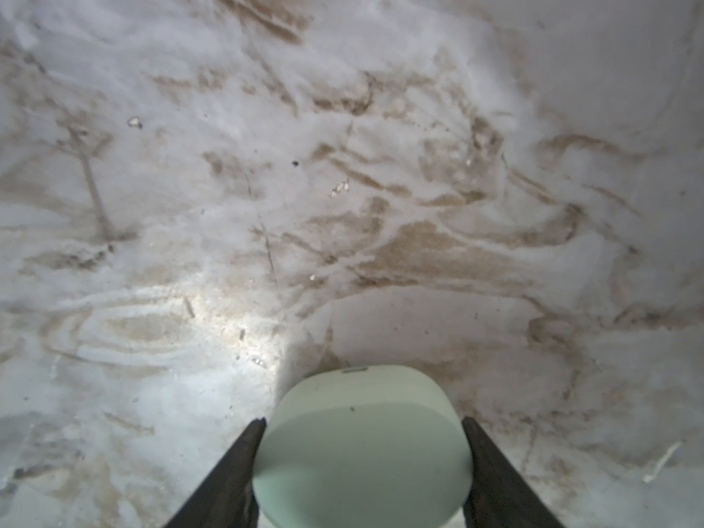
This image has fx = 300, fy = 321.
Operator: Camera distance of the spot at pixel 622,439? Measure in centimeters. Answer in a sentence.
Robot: The distance between the lens and the spot at pixel 622,439 is 10.3 cm.
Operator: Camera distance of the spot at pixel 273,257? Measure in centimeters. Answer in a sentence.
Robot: The distance between the lens and the spot at pixel 273,257 is 9.8 cm.
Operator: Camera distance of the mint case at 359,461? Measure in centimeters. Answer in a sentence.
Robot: The distance between the lens and the mint case at 359,461 is 7.5 cm.
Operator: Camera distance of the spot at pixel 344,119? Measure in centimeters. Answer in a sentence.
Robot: The distance between the lens and the spot at pixel 344,119 is 9.0 cm.
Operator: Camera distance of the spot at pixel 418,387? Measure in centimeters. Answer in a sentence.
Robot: The distance between the lens and the spot at pixel 418,387 is 8.4 cm.
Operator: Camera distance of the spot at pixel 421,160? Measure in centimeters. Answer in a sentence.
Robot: The distance between the lens and the spot at pixel 421,160 is 9.1 cm.
